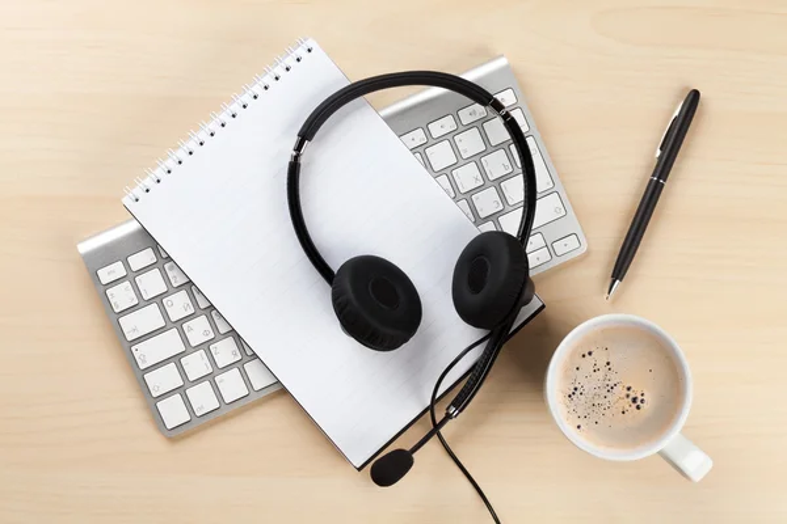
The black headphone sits 0.613 m from the camera.
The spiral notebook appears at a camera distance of 0.644 m.
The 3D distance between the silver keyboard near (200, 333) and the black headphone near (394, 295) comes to 0.123 m.
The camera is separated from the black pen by 0.648 m.
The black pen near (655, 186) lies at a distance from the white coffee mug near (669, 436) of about 0.157 m.
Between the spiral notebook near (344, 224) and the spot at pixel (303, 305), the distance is 0.055 m.
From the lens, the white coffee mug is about 0.583 m away.
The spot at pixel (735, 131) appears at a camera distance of 0.659 m.
